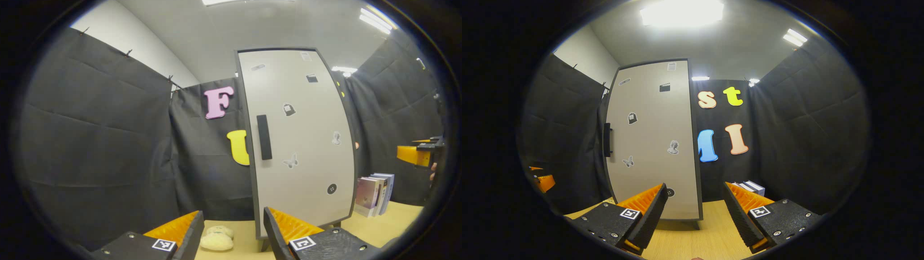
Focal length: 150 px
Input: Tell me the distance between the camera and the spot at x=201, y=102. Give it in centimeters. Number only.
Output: 139.8
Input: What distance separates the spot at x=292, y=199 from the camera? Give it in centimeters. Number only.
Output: 36.4
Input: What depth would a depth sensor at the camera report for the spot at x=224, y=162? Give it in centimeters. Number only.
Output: 106.2
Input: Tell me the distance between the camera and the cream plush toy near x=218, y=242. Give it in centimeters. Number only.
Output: 47.5
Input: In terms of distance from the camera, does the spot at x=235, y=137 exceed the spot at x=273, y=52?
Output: Yes.
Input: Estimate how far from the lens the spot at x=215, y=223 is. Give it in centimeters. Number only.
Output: 82.9
